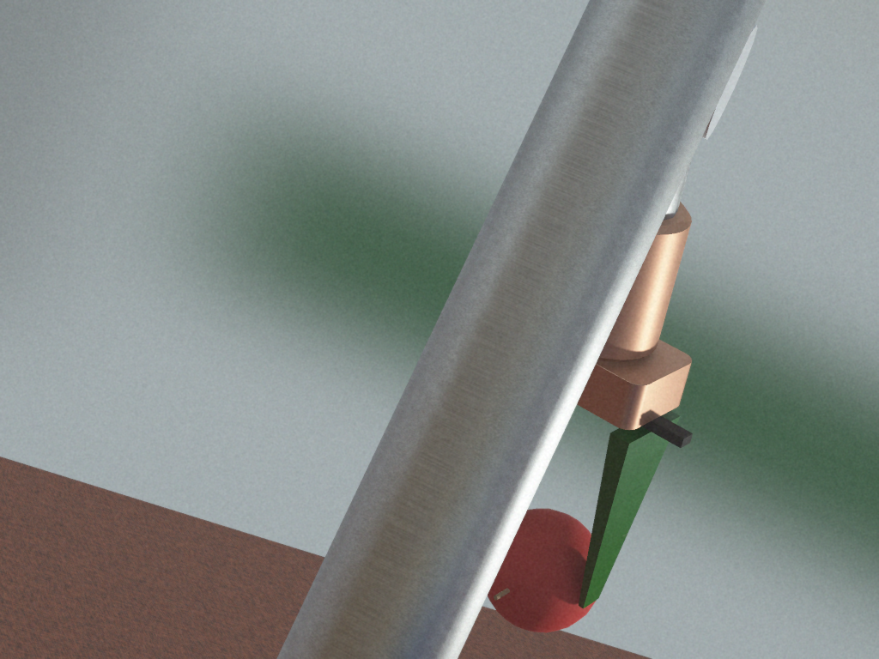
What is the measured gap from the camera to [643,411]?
814 millimetres

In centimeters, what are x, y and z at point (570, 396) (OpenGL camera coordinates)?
(3.2, -1.6, -43.8)

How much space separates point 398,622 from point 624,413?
1.307 feet

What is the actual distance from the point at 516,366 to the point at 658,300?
389mm

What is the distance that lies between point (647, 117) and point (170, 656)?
3.533m

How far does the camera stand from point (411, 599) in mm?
425

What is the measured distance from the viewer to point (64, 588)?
3.961 meters

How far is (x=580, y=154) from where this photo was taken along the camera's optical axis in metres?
0.432

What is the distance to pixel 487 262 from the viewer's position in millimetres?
436

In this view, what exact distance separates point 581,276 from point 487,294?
0.023 meters

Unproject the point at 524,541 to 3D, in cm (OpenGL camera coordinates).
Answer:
(4.2, -10.6, -88.4)

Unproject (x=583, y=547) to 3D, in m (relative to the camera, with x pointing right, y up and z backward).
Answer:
(0.072, -0.109, -0.887)

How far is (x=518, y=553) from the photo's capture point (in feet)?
2.895

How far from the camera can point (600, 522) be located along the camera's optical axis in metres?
0.849

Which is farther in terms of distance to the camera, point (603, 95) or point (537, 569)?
point (537, 569)

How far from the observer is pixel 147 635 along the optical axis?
3893mm

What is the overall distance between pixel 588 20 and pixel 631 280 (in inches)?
2.61

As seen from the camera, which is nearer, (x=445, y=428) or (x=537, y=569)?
(x=445, y=428)

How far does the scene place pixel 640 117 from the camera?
0.432m

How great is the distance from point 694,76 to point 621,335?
379 mm
